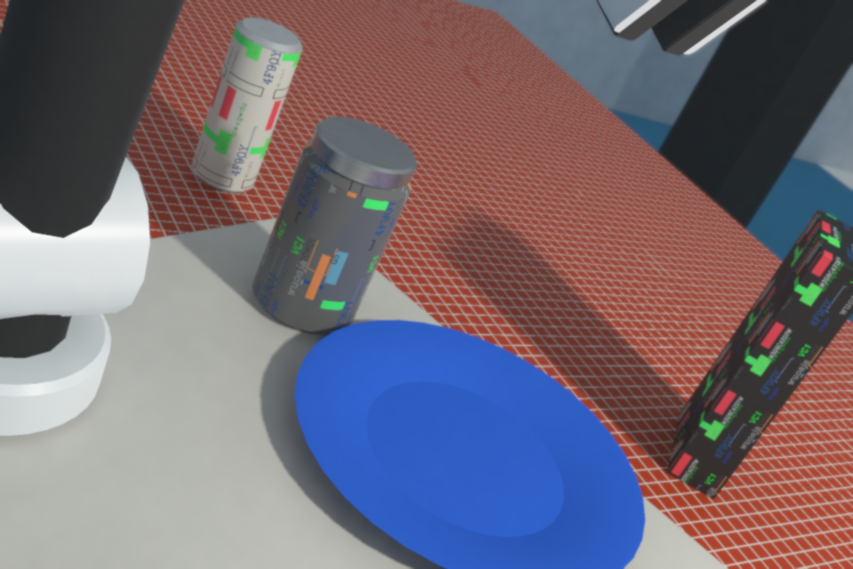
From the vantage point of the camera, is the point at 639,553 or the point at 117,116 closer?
the point at 117,116

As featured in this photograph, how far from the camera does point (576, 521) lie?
0.63 meters

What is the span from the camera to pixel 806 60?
3199mm

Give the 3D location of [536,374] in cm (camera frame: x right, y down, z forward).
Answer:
(8.1, 6.6, 74.2)

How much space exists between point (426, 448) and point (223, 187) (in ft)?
0.99

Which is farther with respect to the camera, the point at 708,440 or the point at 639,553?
the point at 708,440

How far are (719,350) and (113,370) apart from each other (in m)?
0.58

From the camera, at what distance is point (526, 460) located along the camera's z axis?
0.67m

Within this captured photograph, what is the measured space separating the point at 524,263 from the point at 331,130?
1.079 ft

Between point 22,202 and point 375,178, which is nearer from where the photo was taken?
point 22,202

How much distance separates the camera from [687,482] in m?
0.73

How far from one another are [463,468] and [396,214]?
0.559 ft

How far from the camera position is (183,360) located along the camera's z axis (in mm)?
624

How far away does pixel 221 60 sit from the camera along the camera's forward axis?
1.05 metres

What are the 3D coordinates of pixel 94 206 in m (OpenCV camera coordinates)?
(-0.159, -0.037, 0.483)

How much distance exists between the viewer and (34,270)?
18.79 inches

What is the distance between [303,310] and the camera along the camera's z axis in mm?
683
